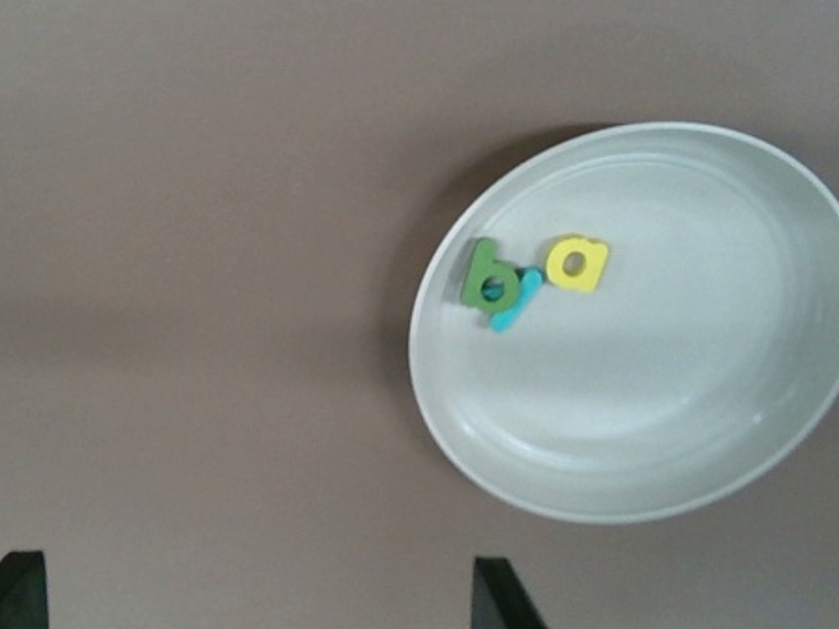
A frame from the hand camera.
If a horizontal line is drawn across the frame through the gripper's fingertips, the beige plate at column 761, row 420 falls above it.
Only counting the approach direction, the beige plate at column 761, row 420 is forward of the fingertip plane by 18.3 centimetres.
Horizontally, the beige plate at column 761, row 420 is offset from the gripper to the right.
